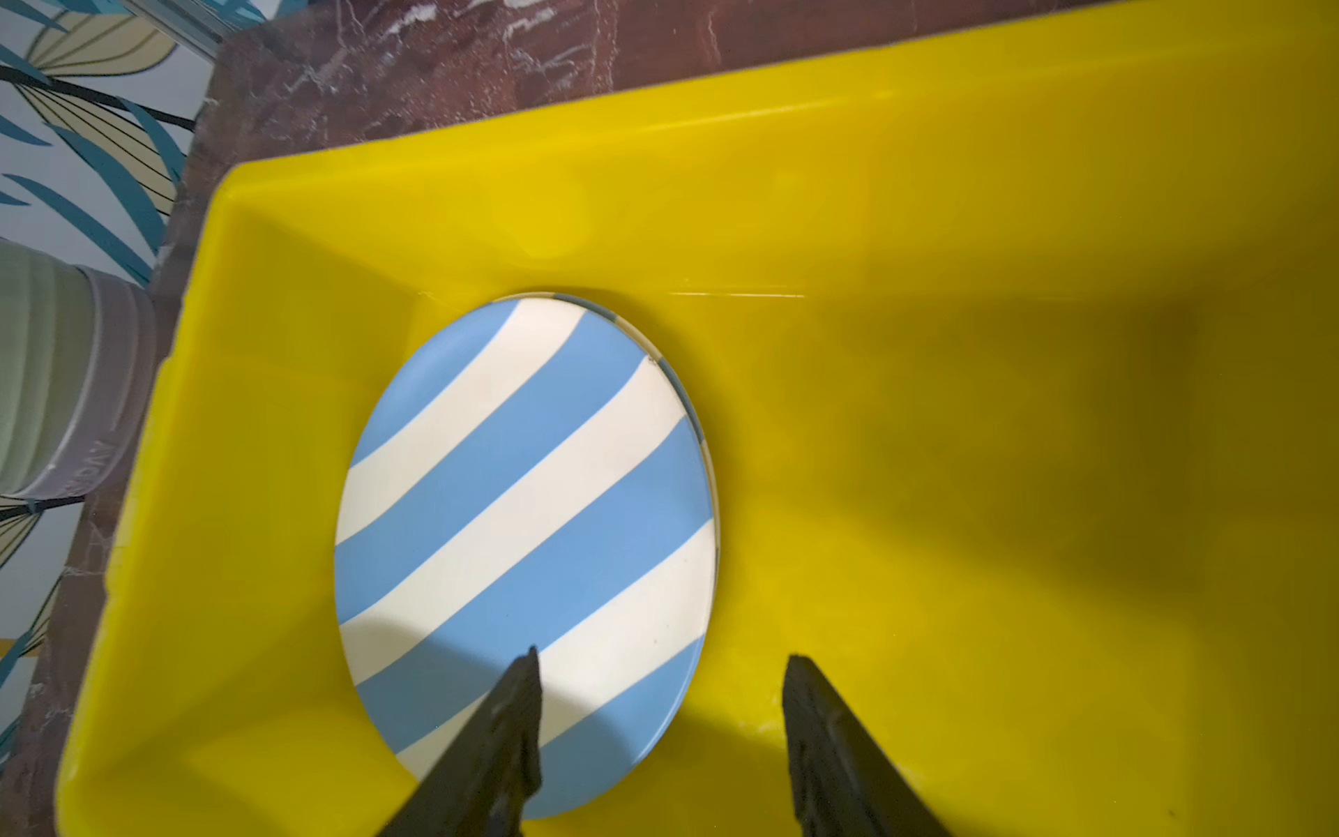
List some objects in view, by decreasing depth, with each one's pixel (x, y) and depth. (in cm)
blue white striped disc: [537, 473]; 21.0 cm
yellow plastic bin: [1007, 356]; 15.7 cm

